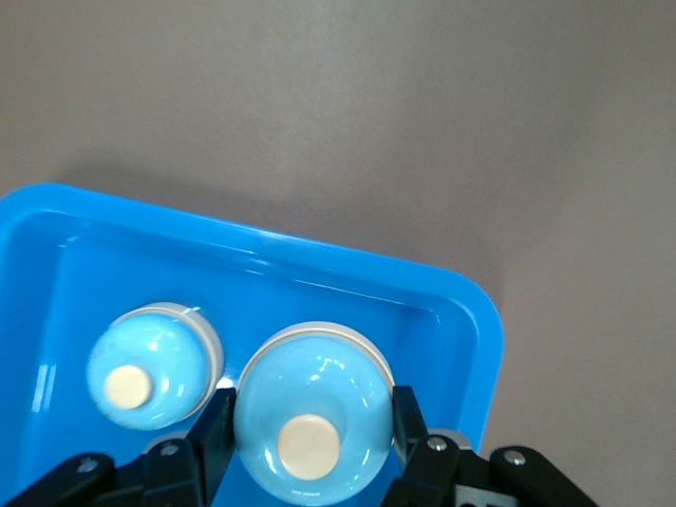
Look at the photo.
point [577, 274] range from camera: 23.5 cm
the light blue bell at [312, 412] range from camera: 12.6 cm
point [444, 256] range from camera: 23.2 cm
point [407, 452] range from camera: 12.0 cm
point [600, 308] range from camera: 23.6 cm
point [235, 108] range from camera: 22.6 cm
